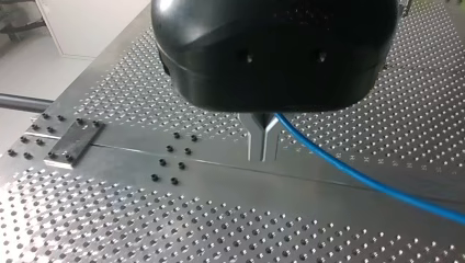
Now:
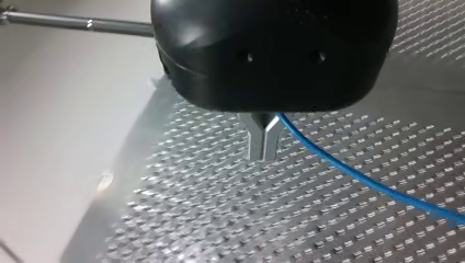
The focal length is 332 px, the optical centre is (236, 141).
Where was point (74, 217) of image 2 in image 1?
out of view
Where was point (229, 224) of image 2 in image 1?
out of view
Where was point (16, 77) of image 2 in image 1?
out of view
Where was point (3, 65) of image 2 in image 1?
out of view
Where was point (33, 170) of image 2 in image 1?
out of view
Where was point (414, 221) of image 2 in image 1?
out of view
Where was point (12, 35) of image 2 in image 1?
out of view
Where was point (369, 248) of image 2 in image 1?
out of view
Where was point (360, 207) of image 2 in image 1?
out of view
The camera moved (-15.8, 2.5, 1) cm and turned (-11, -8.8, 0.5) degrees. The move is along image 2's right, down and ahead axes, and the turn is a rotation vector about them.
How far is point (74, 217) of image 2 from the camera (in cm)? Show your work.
Match in image 1: out of view, so can't triangulate
Estimated depth ≈ 43.5 cm
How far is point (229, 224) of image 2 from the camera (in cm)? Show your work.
Match in image 1: out of view, so can't triangulate
Estimated depth ≈ 39.8 cm
